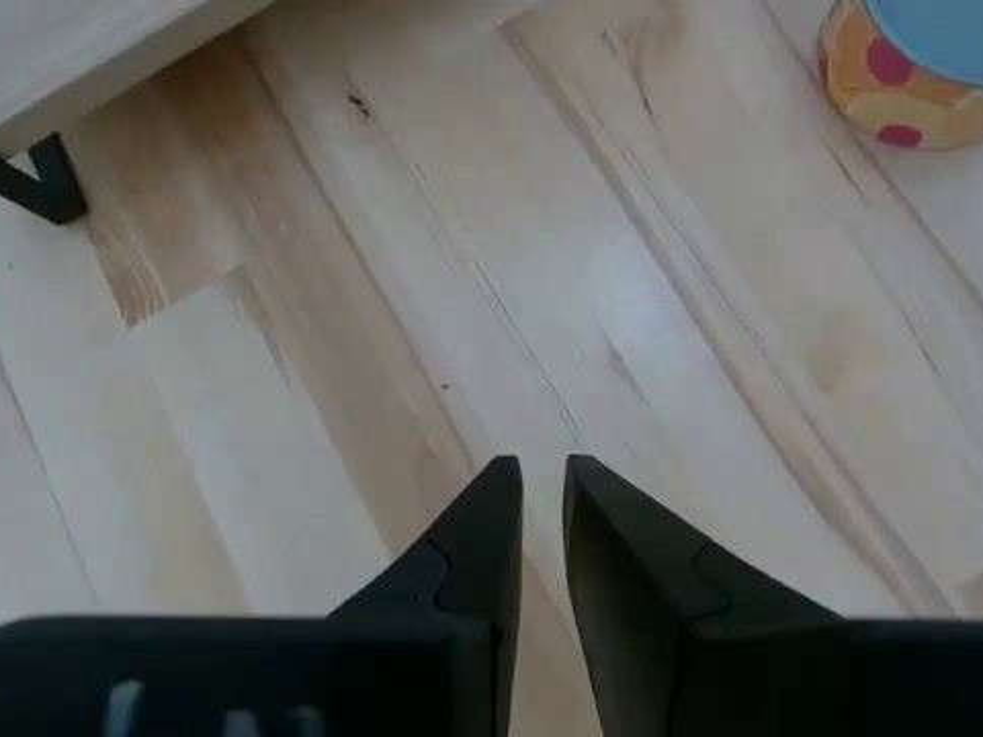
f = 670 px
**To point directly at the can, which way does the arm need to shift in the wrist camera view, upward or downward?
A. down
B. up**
B.

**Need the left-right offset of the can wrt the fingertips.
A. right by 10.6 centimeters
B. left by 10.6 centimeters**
A.

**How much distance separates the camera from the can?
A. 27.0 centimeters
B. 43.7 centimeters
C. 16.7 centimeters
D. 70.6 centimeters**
C.

